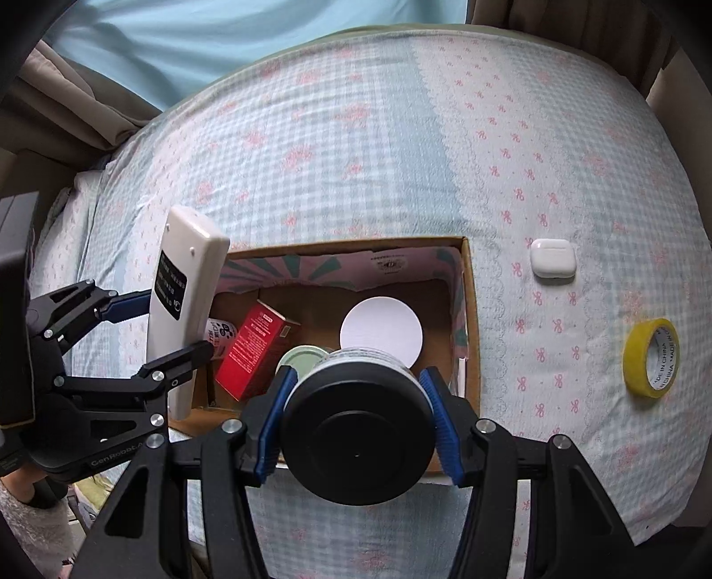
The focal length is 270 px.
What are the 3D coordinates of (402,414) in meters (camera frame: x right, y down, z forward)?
(0.014, 0.032, 0.075)

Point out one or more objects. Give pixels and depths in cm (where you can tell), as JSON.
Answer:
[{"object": "yellow tape roll", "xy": [652, 356]}, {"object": "black-capped jar", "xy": [356, 428], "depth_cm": 7.3}, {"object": "white earbud case", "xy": [553, 258], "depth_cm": 23.1}, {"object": "red carton", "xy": [256, 350], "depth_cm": 26.1}]

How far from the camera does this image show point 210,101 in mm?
414

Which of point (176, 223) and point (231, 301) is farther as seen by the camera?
point (231, 301)

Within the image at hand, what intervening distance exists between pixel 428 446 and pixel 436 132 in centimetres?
35.3

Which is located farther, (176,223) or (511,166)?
(511,166)

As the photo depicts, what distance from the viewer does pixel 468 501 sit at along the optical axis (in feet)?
0.730

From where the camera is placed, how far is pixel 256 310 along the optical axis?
26.8cm

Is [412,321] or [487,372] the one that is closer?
[412,321]

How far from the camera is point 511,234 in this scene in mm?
258

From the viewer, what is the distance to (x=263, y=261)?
0.229m

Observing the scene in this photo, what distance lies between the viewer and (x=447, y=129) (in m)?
0.289

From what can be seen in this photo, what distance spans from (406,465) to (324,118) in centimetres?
41.9

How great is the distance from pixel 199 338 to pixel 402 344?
15.0 centimetres

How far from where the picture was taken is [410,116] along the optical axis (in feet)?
0.994

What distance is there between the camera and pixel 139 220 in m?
0.415

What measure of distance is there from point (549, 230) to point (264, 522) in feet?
1.689

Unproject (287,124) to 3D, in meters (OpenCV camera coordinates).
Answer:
(-0.106, -0.279, 0.348)
